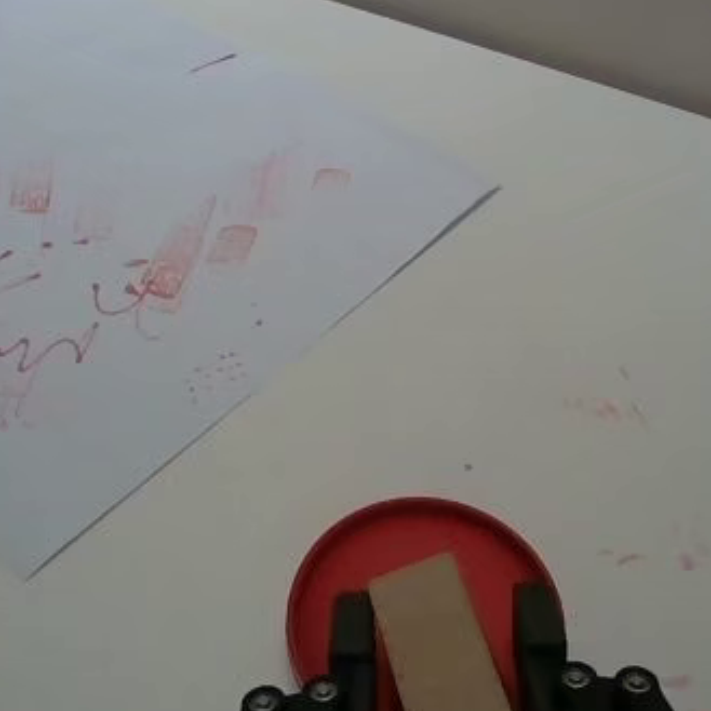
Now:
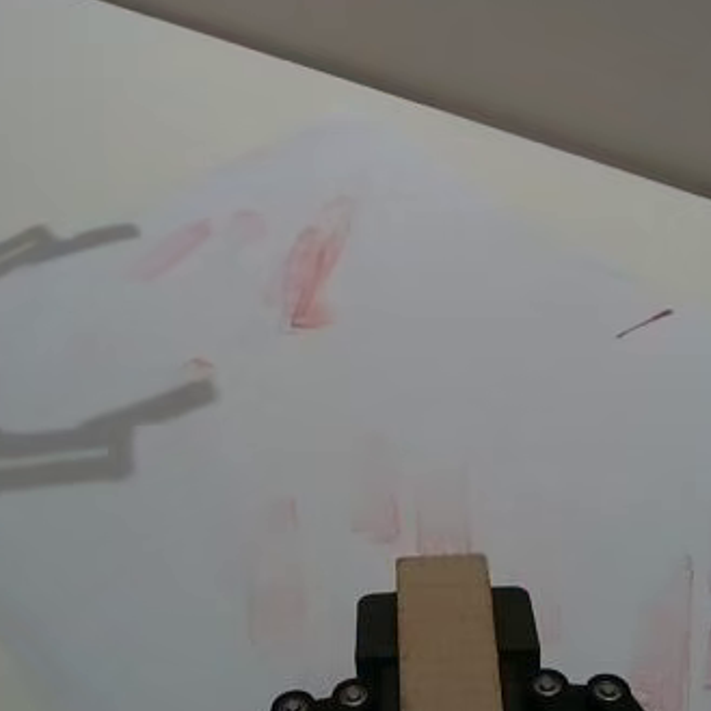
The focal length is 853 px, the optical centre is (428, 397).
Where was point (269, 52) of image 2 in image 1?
out of view
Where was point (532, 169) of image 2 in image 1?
out of view
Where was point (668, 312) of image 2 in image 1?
[233, 55]
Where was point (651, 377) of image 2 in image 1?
[211, 94]
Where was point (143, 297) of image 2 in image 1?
out of view
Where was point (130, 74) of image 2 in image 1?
out of view
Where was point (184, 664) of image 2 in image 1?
out of view
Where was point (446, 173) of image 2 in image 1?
out of view
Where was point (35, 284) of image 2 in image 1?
out of view
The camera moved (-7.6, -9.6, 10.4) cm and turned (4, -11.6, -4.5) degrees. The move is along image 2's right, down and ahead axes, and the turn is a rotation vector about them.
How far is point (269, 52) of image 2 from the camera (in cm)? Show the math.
Same point in image 1: out of view, so can't triangulate
Depth by eye ≈ 39.6 cm
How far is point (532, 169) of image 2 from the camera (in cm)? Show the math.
Same point in image 1: out of view, so can't triangulate
Depth by eye ≈ 33.4 cm
